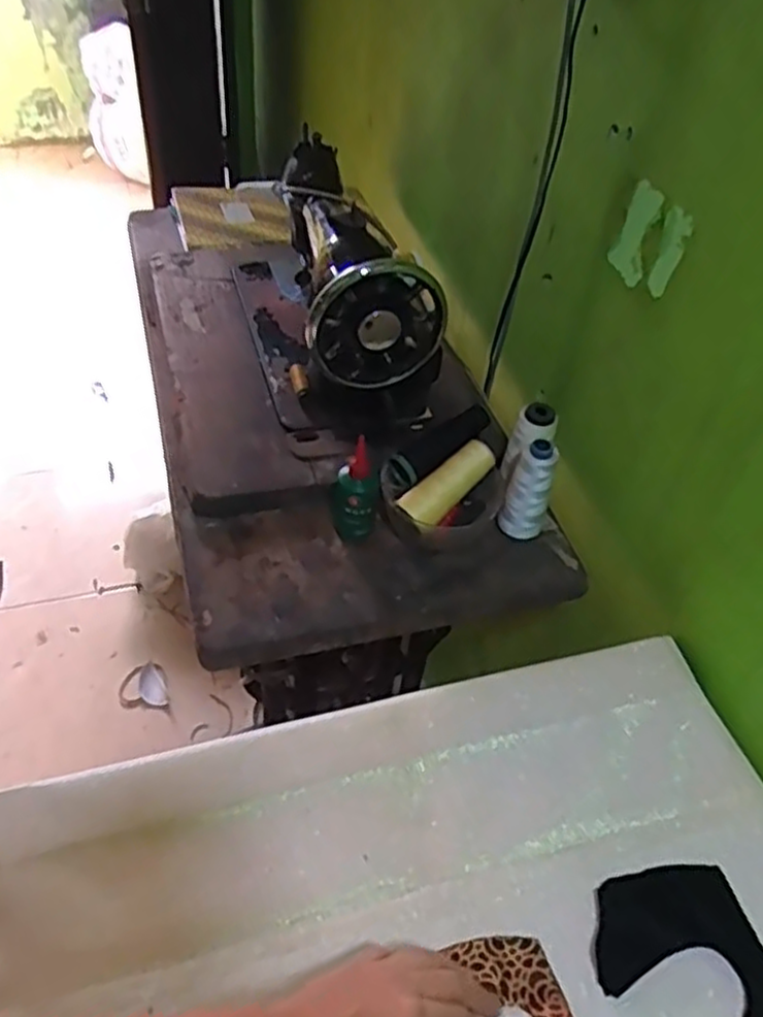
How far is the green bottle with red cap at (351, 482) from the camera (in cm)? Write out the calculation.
Endpoints: (359, 436), (354, 542)
Physical size ≈ 10.5 cm
Size in pixels = √((359 - 354)² + (542 - 436)²) = 106 px
Focal length ≈ 770 px
Distance from the camera = focal length · physical size / size in pixels = 770 · 10.5 / 106 = 76.3 cm
